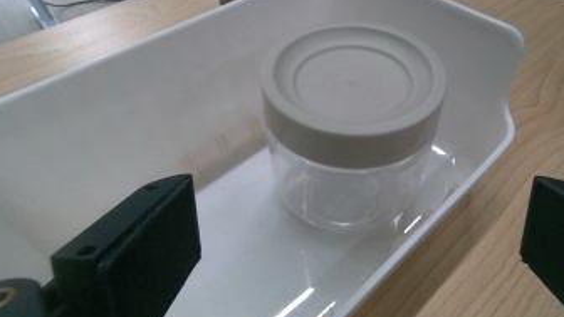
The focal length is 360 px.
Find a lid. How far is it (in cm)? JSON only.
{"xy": [355, 79], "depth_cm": 15.7}
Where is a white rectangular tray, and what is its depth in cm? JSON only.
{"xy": [150, 114], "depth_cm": 18.6}
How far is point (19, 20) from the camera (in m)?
1.482
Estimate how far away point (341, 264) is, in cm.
19.5
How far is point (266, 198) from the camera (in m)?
0.221
